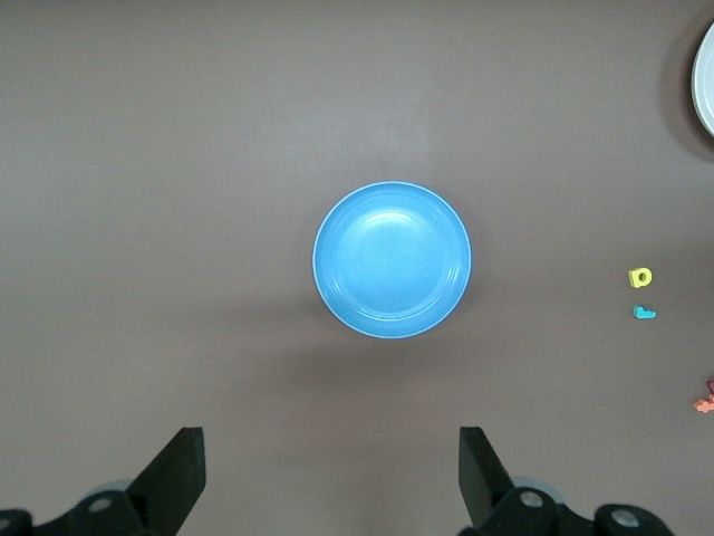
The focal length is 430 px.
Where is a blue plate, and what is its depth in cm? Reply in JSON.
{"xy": [393, 250], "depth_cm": 55.7}
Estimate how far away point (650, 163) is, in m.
0.55
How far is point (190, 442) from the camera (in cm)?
13.7
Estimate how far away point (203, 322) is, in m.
0.57
